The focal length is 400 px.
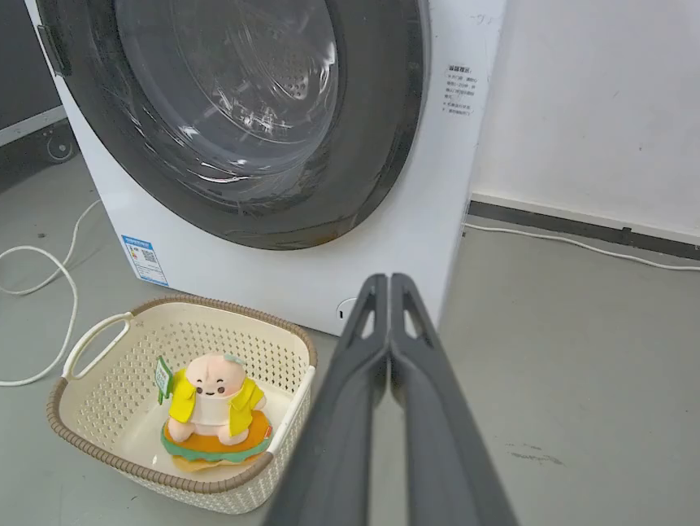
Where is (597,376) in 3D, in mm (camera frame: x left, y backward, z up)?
(-443, -681, -203)

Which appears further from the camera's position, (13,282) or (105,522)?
(13,282)

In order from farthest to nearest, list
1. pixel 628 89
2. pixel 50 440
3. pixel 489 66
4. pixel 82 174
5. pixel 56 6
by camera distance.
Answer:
pixel 82 174 → pixel 628 89 → pixel 50 440 → pixel 56 6 → pixel 489 66

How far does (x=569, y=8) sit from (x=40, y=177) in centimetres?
147.6

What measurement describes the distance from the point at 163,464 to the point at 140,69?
53.4cm

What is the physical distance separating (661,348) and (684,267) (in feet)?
1.028

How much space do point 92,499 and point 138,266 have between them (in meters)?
0.410

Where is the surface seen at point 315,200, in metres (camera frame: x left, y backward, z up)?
(0.042, -0.496, 0.077)

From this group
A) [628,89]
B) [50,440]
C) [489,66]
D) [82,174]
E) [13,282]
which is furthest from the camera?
[82,174]

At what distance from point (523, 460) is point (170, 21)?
0.777 m

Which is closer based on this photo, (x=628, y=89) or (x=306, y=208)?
(x=306, y=208)

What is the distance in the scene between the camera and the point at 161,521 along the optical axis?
521mm

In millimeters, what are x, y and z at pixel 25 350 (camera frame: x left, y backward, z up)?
(579, -738, -156)

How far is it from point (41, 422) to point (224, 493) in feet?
1.294

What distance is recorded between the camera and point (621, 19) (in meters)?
0.708

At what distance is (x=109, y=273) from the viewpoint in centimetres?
89.5

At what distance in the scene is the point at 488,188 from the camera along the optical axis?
3.328 feet

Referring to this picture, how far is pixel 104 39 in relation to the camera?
0.511 m

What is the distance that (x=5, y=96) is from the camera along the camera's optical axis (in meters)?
1.078

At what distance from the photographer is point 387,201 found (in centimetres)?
50.2

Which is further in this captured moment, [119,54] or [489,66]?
[119,54]

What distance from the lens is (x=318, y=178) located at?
482mm

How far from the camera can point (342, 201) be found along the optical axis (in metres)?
0.477
